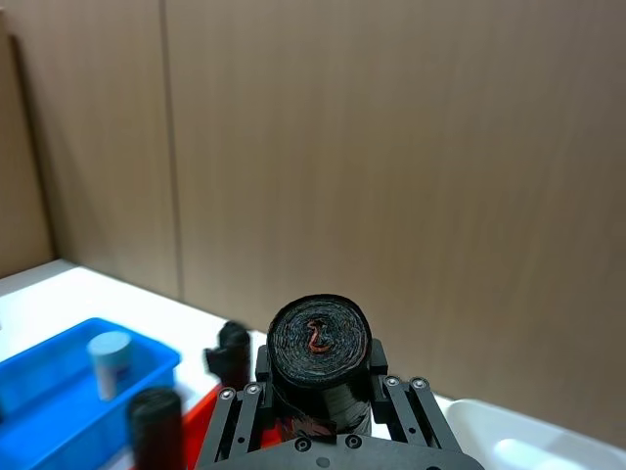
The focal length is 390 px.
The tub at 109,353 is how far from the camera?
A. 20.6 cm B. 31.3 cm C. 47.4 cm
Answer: C. 47.4 cm
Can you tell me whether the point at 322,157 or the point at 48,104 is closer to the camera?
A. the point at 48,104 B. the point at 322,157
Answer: B. the point at 322,157
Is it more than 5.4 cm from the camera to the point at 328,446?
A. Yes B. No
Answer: A. Yes
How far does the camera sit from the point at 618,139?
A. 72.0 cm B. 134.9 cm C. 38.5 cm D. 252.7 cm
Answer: C. 38.5 cm
